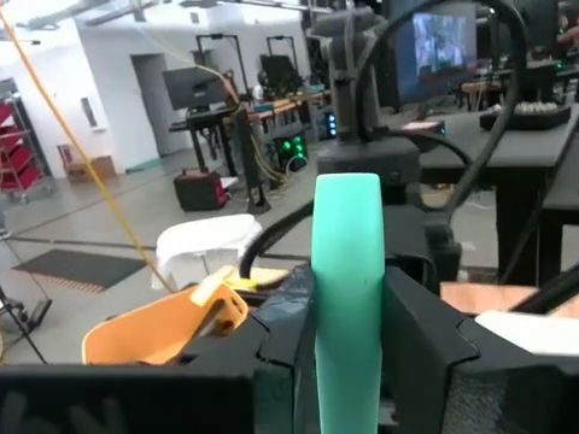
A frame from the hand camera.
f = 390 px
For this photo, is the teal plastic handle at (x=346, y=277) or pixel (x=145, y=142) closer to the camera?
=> teal plastic handle at (x=346, y=277)
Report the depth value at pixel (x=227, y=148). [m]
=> 4.49
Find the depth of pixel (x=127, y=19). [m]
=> 5.83
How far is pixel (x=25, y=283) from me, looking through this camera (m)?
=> 3.30
